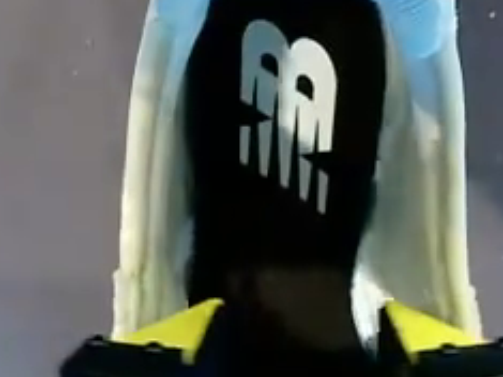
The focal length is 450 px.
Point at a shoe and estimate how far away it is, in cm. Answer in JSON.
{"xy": [296, 174], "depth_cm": 13.9}
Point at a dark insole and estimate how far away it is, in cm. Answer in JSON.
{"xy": [285, 63], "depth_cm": 13.0}
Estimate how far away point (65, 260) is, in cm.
18.5
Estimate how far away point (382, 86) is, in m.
0.130
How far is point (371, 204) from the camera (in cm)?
14.0
